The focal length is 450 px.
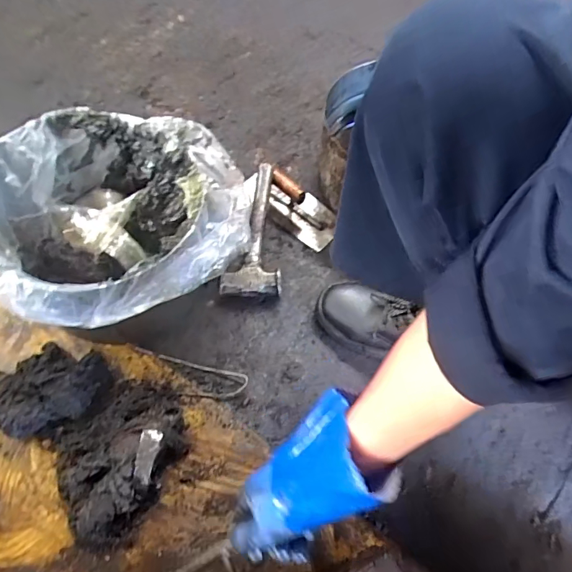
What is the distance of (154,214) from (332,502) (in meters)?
0.463

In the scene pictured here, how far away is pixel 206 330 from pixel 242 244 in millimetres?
154

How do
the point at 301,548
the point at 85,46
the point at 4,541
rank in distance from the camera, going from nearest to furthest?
1. the point at 301,548
2. the point at 4,541
3. the point at 85,46

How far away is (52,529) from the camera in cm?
55.8

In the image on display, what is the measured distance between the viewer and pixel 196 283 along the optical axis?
0.573 meters

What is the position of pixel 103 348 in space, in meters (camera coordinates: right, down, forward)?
(-0.270, 0.093, 0.668)

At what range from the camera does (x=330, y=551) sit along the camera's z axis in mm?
553

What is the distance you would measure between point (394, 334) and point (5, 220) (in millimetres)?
545

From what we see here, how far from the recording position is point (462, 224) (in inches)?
11.70

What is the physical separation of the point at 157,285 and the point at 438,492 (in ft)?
1.498

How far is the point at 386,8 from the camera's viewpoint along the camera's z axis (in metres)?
1.092

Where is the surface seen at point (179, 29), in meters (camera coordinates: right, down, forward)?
(-0.252, -0.608, 1.065)

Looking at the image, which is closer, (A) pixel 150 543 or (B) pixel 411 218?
(B) pixel 411 218

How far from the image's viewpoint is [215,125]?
3.016ft

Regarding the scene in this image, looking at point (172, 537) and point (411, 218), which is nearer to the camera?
point (411, 218)

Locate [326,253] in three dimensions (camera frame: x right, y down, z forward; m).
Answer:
(0.069, -0.056, 0.771)

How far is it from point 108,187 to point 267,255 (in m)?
0.270

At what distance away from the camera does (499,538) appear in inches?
22.52

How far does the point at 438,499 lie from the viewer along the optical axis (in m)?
0.595

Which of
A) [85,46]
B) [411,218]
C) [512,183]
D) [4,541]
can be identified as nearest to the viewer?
[512,183]

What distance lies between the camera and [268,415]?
24.74 inches

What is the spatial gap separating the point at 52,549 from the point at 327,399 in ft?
1.331

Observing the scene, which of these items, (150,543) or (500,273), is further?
(150,543)
